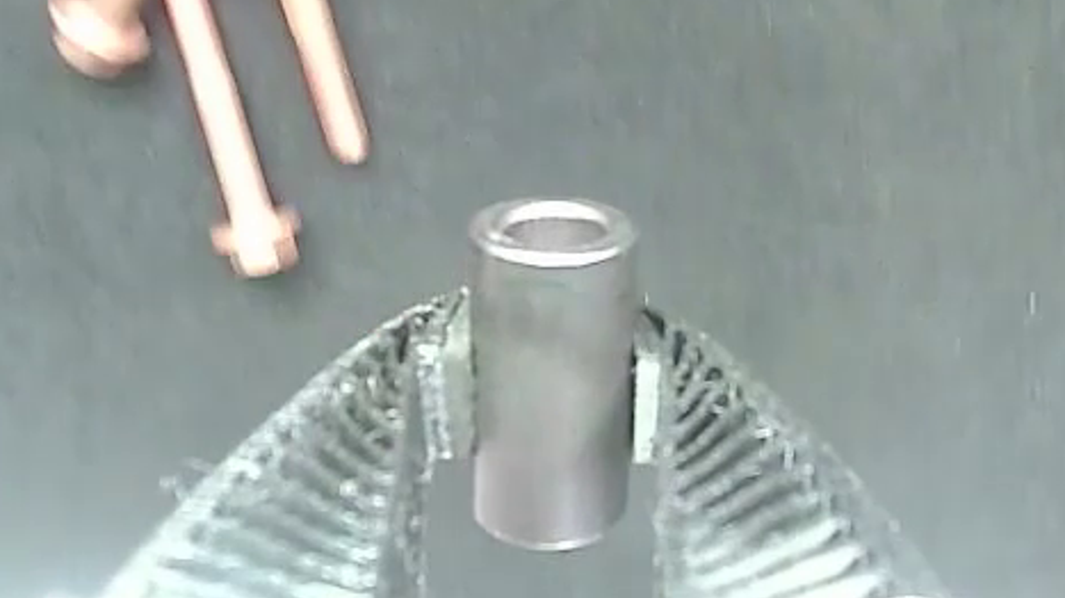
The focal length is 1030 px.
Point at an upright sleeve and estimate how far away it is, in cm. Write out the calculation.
Pixel: (553, 437)
Edge pixels: (476, 375), (635, 372)
Size in pixels = sqrt((635 - 476)**2 + (375 - 372)**2) = 159 px
Actual size ~ 1.8 cm
Depth = focal length * actual size / size in pixels = 1030 * 1.8 / 159 = 11.7 cm
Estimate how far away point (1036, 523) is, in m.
0.267
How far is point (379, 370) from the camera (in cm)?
11.3
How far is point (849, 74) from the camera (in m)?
0.245
